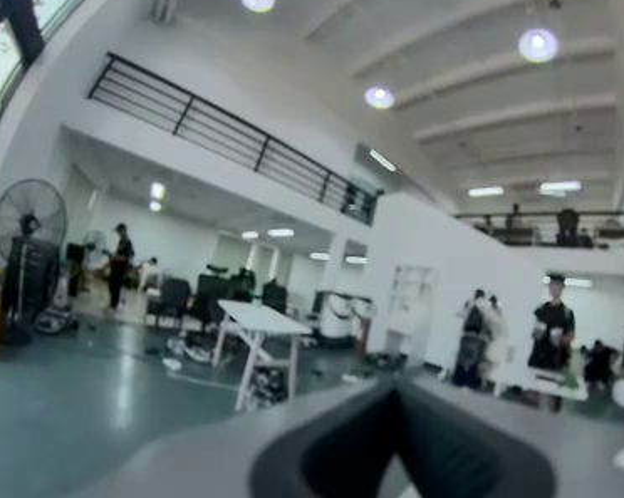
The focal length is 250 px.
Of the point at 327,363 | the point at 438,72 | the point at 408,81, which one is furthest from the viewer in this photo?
the point at 408,81

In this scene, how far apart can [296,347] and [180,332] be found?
90.23 inches

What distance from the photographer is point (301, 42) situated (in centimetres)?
487.8

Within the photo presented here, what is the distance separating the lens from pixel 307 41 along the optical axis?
16.289 feet

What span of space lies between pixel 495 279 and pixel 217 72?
6.074 m

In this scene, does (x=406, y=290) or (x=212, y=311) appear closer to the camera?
(x=212, y=311)

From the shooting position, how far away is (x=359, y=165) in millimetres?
7172

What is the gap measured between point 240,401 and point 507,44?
6.885 m

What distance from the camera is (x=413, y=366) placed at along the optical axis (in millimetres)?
3893

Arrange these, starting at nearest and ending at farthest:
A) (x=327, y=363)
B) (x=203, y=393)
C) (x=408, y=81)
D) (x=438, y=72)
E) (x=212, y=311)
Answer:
1. (x=203, y=393)
2. (x=212, y=311)
3. (x=327, y=363)
4. (x=438, y=72)
5. (x=408, y=81)

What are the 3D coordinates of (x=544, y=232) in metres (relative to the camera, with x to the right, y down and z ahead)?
(5.516, -0.478, 4.392)

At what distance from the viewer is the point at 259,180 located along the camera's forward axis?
4546 millimetres

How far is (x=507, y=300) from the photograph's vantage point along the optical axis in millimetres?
3175

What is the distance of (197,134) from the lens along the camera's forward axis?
13.587ft

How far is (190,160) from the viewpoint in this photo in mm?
3901

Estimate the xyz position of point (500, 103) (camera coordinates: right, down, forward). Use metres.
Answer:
(4.299, -3.718, 4.480)

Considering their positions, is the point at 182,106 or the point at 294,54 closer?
the point at 182,106

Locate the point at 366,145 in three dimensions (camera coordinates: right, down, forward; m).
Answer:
(1.281, -2.676, 6.097)

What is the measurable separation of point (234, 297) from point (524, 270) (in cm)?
455.1

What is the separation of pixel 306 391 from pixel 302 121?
494.3 centimetres

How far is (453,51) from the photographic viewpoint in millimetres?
3933

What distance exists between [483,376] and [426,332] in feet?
4.389

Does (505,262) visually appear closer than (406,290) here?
Yes
